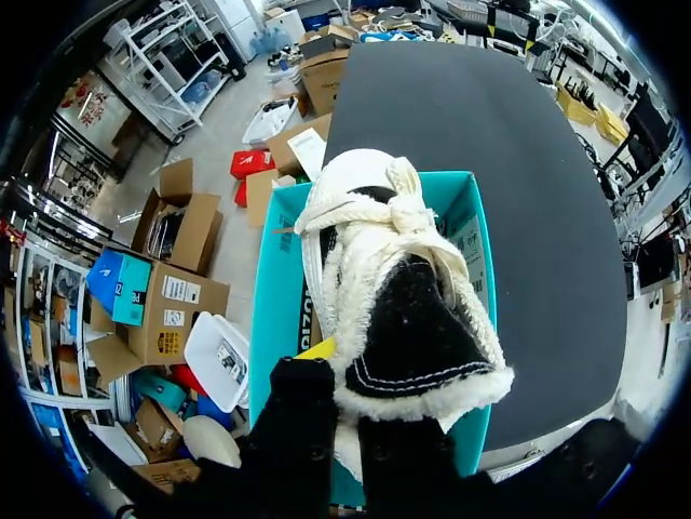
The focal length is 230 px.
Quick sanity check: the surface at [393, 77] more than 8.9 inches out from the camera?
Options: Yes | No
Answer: Yes
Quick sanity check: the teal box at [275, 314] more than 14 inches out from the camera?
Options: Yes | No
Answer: No
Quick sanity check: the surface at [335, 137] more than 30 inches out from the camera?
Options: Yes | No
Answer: No
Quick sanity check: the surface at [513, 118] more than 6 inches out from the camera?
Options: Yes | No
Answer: Yes
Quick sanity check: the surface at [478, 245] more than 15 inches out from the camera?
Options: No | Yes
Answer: No
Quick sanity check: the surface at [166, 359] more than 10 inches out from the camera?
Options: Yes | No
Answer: Yes
